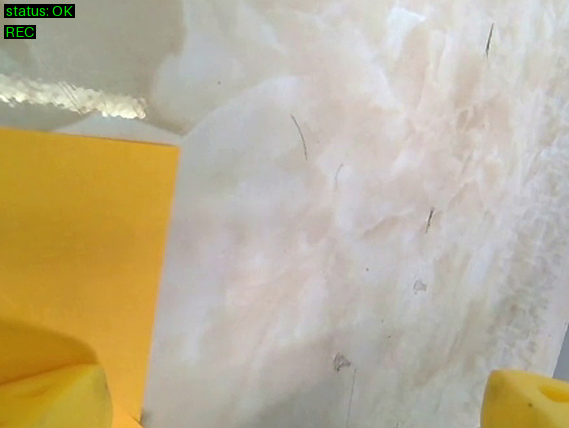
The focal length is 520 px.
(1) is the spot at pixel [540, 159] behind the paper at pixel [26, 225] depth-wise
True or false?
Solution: true
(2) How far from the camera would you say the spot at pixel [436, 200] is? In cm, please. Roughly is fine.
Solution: 20cm
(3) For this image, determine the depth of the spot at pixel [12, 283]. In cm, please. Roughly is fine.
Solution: 8cm
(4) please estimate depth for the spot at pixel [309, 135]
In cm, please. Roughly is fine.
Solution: 13cm
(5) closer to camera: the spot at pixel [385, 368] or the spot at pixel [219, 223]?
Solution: the spot at pixel [219, 223]
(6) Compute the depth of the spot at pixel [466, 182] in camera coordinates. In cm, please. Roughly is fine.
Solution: 22cm
